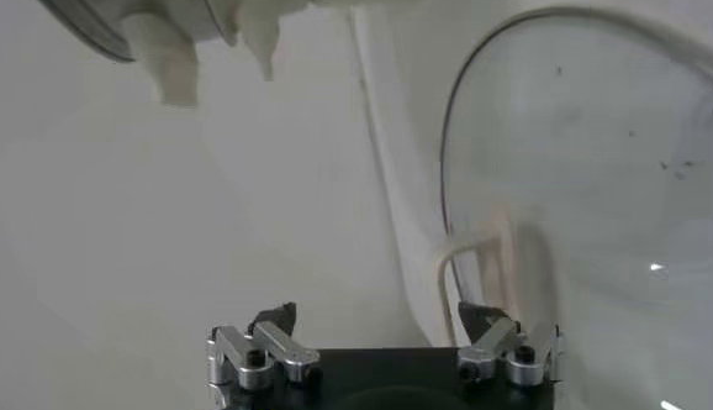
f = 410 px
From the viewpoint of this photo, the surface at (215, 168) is 56.2 cm away.
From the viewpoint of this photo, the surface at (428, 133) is 37.9 cm away.
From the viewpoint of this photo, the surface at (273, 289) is 60.9 cm away.
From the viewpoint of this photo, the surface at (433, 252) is 46.1 cm away.
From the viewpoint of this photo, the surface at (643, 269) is 17.2 cm away.
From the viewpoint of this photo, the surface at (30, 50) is 49.6 cm away.
